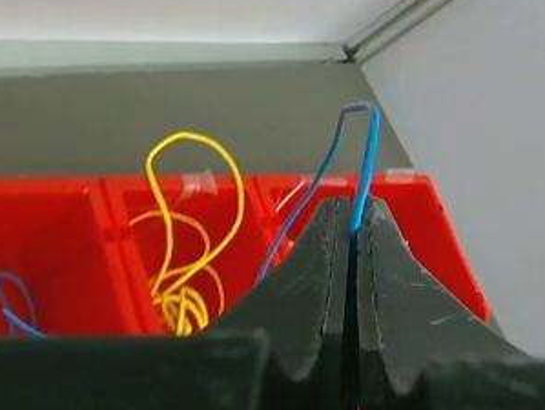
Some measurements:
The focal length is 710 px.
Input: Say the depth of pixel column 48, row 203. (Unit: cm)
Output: 38.7 centimeters.
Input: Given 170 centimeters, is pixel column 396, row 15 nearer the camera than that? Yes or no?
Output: yes
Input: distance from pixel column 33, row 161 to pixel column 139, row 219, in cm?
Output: It comes to 9.7 centimeters.
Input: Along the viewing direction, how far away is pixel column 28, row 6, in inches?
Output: 19.4 inches from the camera.
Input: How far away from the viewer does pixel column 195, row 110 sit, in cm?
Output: Somewhere near 60.8 centimeters.
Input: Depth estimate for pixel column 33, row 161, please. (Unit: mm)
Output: 478 millimeters.
